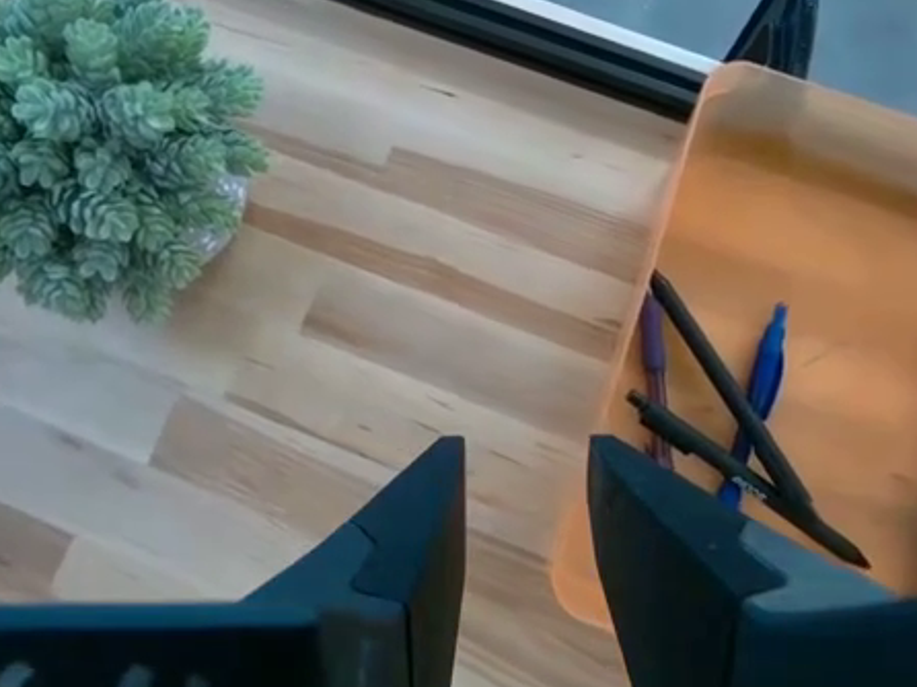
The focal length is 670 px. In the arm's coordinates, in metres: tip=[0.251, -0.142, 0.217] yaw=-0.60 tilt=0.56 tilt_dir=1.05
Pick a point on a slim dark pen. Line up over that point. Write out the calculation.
Slim dark pen: pixel (772, 457)
Spot straight below the gripper: (517, 476)
Error right in the image ≈ 0.120 m
Error up in the image ≈ 0.009 m
Image right, in the arm's axes = (cos(yaw), sin(yaw)) = (cos(-0.60), sin(-0.60)) = (0.825, -0.565)
Image up, in the arm's axes = (-sin(yaw), cos(yaw)) = (0.565, 0.825)
Move = error right × image right + error up × image up = 0.120 × (0.825, -0.565) + 0.009 × (0.565, 0.825) = (0.104, -0.060) m
New position = tip + move = (0.251, -0.142) + (0.104, -0.060) = (0.355, -0.202) m
Length of the move = √(0.104² + (-0.060)²) = 0.120 m
Lined up before moving (within 0.02 m)? 0.120 ≥ 0.02, so no
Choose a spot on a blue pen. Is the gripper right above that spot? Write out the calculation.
Blue pen: pixel (767, 369)
Spot straight below the gripper: (517, 476)
Error right in the image ≈ 0.127 m
Error up in the image ≈ 0.054 m
Image right, in the arm's axes = (cos(yaw), sin(yaw)) = (cos(-0.60), sin(-0.60)) = (0.825, -0.565)
Image up, in the arm's axes = (-sin(yaw), cos(yaw)) = (0.565, 0.825)
Move = error right × image right + error up × image up = 0.127 × (0.825, -0.565) + 0.054 × (0.565, 0.825) = (0.135, -0.027) m
New position = tip + move = (0.251, -0.142) + (0.135, -0.027) = (0.386, -0.169) m
Length of the move = √(0.135² + (-0.027)²) = 0.138 m
Lined up (within 0.02 m)? 0.138 ≥ 0.02, so no
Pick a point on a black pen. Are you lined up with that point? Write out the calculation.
Black pen: pixel (689, 441)
Spot straight below the gripper: (517, 476)
Error right in the image ≈ 0.081 m
Error up in the image ≈ 0.017 m
Image right, in the arm's axes = (cos(yaw), sin(yaw)) = (cos(-0.60), sin(-0.60)) = (0.825, -0.565)
Image up, in the arm's axes = (-sin(yaw), cos(yaw)) = (0.565, 0.825)
Move = error right × image right + error up × image up = 0.081 × (0.825, -0.565) + 0.017 × (0.565, 0.825) = (0.076, -0.032) m
New position = tip + move = (0.251, -0.142) + (0.076, -0.032) = (0.327, -0.174) m
Length of the move = √(0.076² + (-0.032)²) = 0.082 m
Lined up (within 0.02 m)? 0.082 ≥ 0.02, so no
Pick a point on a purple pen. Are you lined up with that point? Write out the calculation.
Purple pen: pixel (656, 315)
Spot straight below the gripper: (517, 476)
Error right in the image ≈ 0.072 m
Error up in the image ≈ 0.082 m
Image right, in the arm's axes = (cos(yaw), sin(yaw)) = (cos(-0.60), sin(-0.60)) = (0.825, -0.565)
Image up, in the arm's axes = (-sin(yaw), cos(yaw)) = (0.565, 0.825)
Move = error right × image right + error up × image up = 0.072 × (0.825, -0.565) + 0.082 × (0.565, 0.825) = (0.106, 0.027) m
New position = tip + move = (0.251, -0.142) + (0.106, 0.027) = (0.357, -0.115) m
Length of the move = √(0.106² + 0.027²) = 0.109 m
Lined up (within 0.02 m)? 0.109 ≥ 0.02, so no
